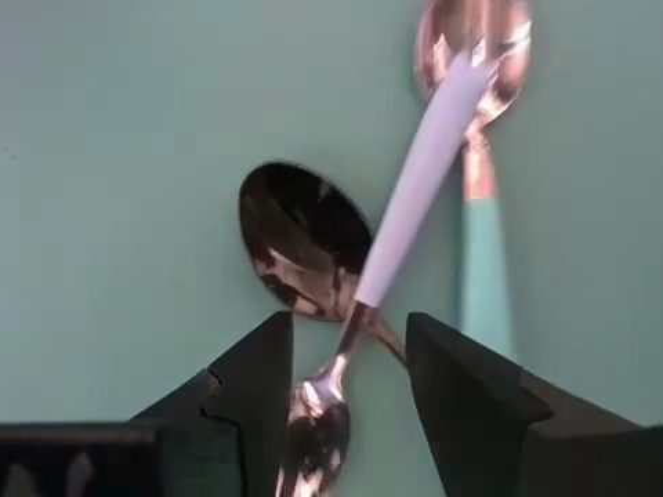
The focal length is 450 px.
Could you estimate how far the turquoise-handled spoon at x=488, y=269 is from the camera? Estimated at 15.1cm.
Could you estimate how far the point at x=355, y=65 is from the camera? Estimated at 15.6cm.
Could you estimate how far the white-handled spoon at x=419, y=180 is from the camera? Estimated at 14.1cm.
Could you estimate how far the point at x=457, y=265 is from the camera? Estimated at 15.6cm.
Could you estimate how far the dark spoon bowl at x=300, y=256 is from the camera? Estimated at 13.7cm.
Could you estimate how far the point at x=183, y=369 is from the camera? Estimated at 13.8cm.
